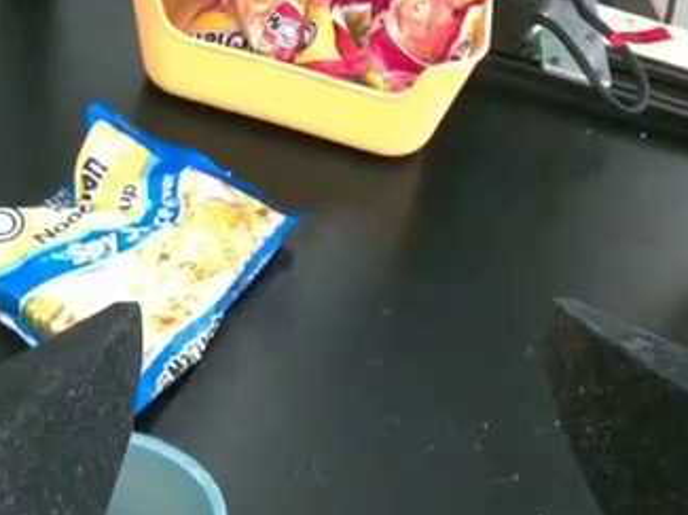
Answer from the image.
Q1. What's the lateral misalignment of the tray near (295,83) relative to the jaws? Report lengths in cm.
A1. left: 1.1 cm

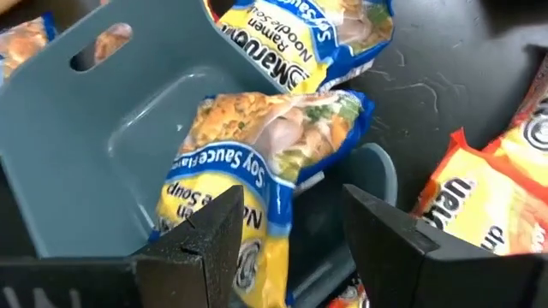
Q2. What's the lateral misalignment of the blue-and-yellow packet near (256,162) relative to the jaws? Report lengths in cm.
A2. left: 1.8 cm

